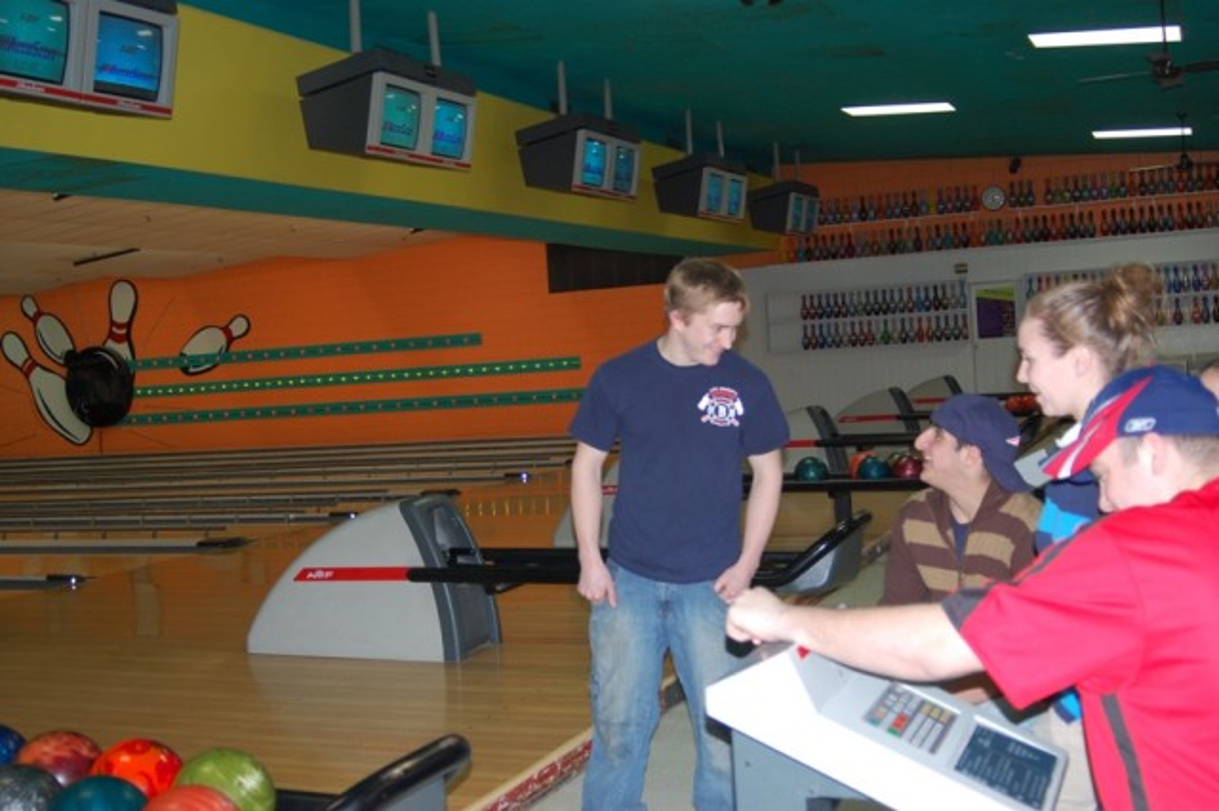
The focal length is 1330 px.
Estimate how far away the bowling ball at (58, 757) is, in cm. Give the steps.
Opposite edges: (27, 741), (90, 772)
Actual size ~ 12.0 cm
Size in pixels = sqrt((90 - 27)**2 + (772 - 741)**2) = 70 px
Depth = focal length * actual size / size in pixels = 1330 * 12.0 / 70 = 228.0 cm
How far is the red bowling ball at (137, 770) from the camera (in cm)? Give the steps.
Opposite edges: (102, 751), (173, 783)
Actual size ~ 12.8 cm
Size in pixels = sqrt((173 - 102)**2 + (783 - 751)**2) = 78 px
Depth = focal length * actual size / size in pixels = 1330 * 12.8 / 78 = 218.3 cm
